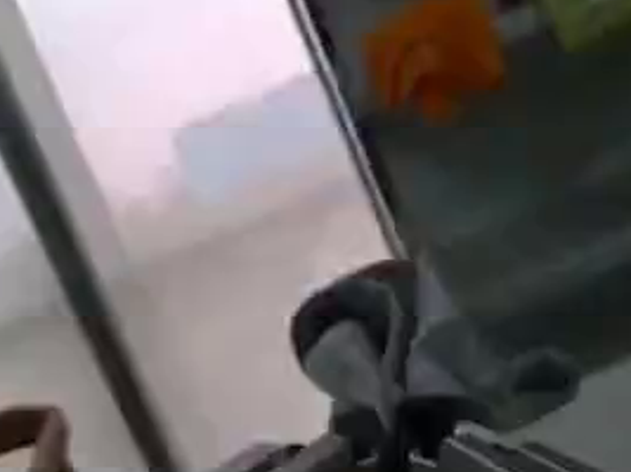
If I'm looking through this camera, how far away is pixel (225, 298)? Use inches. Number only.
68.2
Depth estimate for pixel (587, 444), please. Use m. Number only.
0.508
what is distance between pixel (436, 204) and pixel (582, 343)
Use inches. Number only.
15.3
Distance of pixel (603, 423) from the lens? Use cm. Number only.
52.6
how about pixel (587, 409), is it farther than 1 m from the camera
nope
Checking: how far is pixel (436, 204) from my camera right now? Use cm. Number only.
147.6
